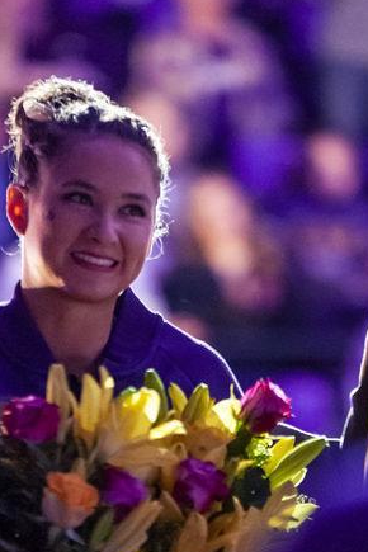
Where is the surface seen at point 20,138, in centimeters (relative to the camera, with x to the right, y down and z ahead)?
(-26, -22, 628)

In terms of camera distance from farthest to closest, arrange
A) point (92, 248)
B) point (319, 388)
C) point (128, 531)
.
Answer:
point (319, 388)
point (92, 248)
point (128, 531)

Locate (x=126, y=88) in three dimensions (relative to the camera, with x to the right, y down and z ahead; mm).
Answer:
(-252, -819, 16922)

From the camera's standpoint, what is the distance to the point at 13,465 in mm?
4784

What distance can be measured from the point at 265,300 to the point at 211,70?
57.3 inches

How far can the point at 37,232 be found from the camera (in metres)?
6.08

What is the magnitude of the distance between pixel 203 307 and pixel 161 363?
955 cm

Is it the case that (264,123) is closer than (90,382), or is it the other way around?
(90,382)

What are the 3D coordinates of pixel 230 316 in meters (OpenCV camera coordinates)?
(0.19, 0.16, 15.69)

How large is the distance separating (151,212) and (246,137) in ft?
35.8

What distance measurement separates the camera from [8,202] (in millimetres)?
6326

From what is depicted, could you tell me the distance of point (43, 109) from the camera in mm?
6168

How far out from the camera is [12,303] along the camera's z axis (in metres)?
5.98

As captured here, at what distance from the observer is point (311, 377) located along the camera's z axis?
15319mm

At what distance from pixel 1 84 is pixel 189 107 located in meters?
0.88

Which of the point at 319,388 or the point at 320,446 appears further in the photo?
the point at 319,388

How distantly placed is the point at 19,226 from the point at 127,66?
1071cm

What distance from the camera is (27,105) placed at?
6.24m

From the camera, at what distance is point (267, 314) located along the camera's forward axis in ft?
52.1

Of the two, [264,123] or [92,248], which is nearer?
[92,248]

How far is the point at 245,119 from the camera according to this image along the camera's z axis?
17.0m

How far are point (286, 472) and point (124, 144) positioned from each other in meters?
0.97

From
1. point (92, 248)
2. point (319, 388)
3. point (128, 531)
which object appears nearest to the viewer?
point (128, 531)
